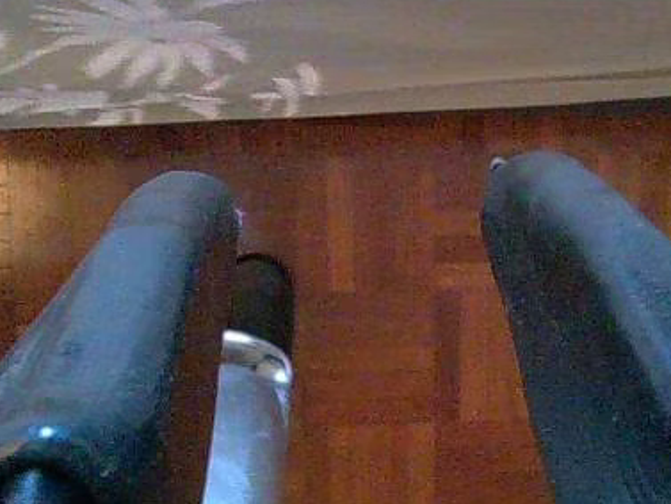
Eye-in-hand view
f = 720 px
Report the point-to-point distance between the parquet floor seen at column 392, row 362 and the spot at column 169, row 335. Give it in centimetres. 64.1
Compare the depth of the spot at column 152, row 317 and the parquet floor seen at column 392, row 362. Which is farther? parquet floor seen at column 392, row 362
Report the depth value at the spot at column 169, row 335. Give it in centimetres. 6.4
